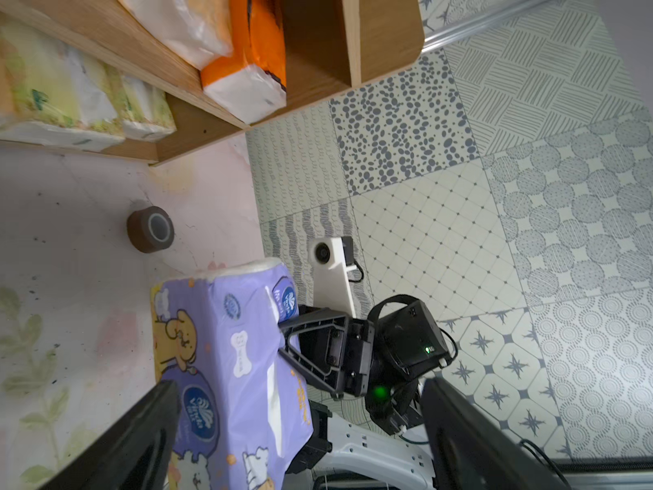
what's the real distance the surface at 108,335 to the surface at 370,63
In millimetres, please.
420 mm

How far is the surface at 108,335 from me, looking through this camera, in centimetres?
28.3 cm

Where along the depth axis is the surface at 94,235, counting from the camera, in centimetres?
28.7 cm

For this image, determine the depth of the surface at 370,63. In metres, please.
0.330 m

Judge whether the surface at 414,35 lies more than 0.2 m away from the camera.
yep

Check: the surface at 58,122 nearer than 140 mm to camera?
nope

